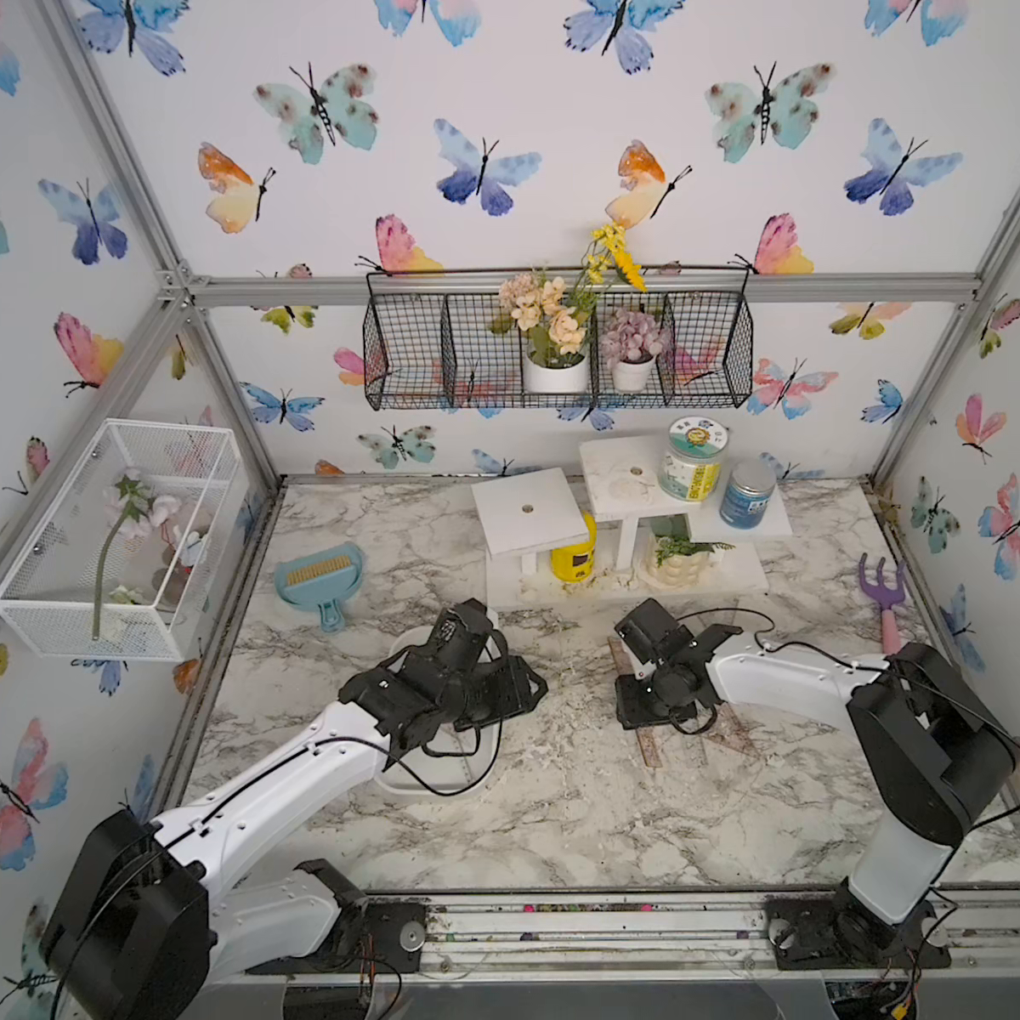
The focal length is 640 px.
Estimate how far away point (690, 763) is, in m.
0.890
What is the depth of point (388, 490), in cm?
122.8
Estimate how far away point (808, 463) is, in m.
1.242
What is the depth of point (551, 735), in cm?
91.8
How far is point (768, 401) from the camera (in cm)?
115.1
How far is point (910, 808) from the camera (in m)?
0.492
